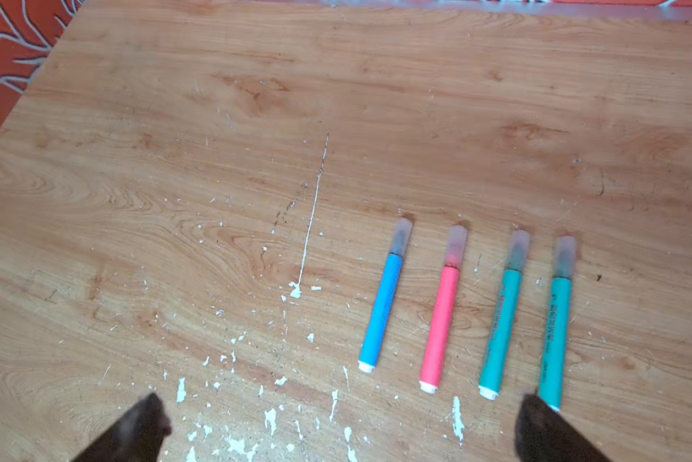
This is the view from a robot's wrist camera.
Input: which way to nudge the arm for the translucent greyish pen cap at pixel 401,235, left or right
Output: right
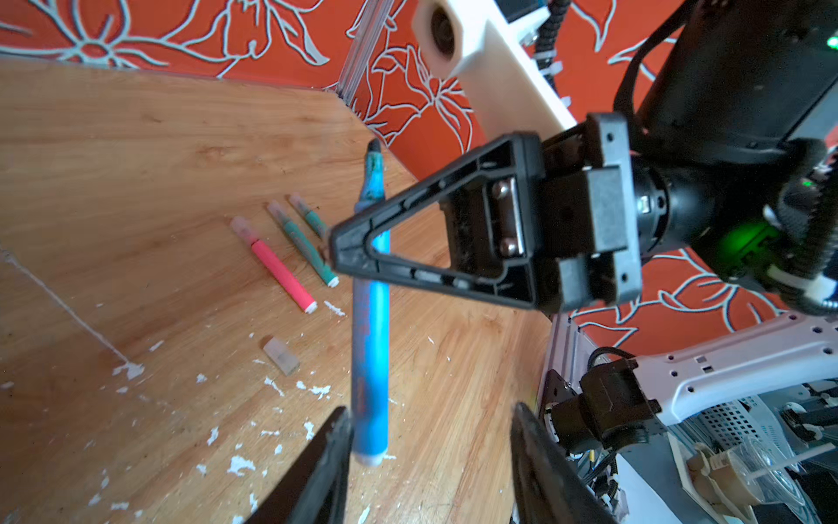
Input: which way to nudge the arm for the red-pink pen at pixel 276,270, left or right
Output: left
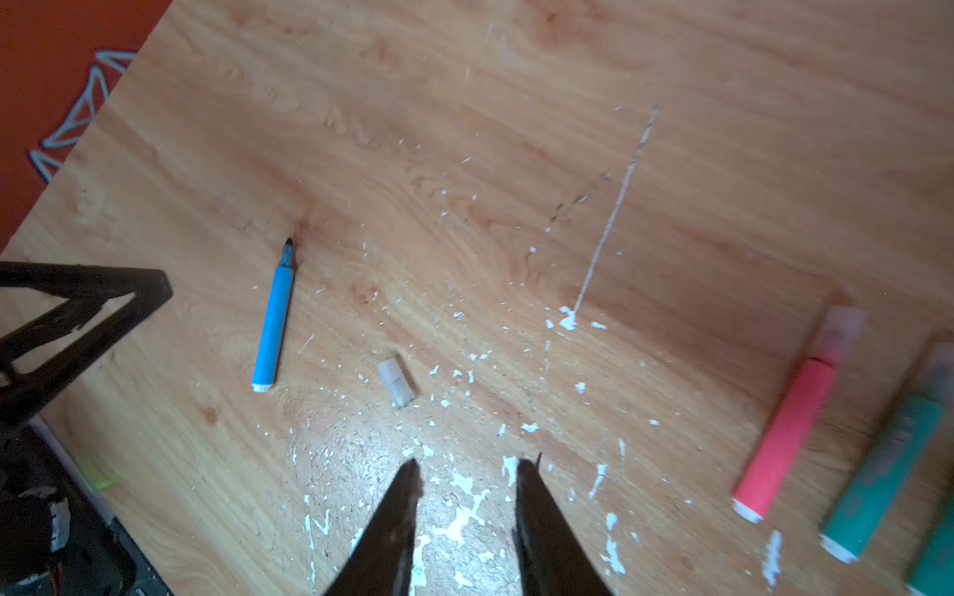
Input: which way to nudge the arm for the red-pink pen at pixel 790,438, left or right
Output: right
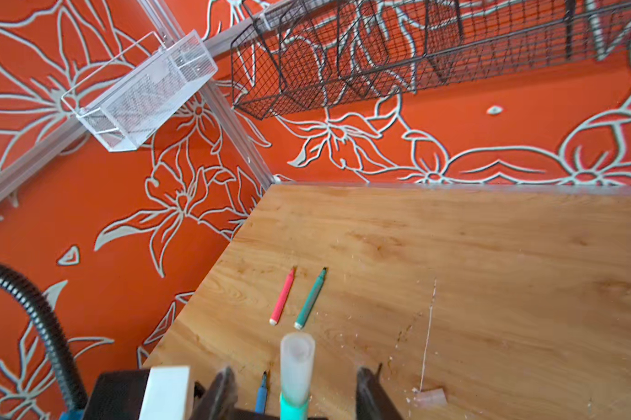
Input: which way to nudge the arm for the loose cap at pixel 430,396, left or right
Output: right
